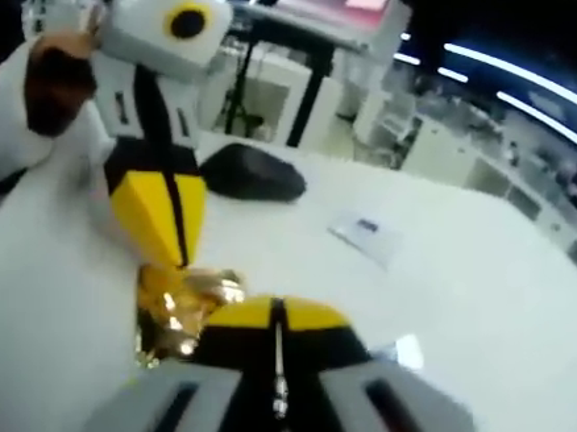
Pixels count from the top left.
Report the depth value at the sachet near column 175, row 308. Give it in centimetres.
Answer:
13.7 centimetres
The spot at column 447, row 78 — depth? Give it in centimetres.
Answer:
398.5 centimetres
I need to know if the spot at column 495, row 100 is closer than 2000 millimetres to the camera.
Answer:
no
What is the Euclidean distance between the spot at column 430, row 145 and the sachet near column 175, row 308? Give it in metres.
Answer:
2.864 metres
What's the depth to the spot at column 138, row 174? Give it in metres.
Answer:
0.124 metres
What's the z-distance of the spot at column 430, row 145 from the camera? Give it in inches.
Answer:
97.1 inches
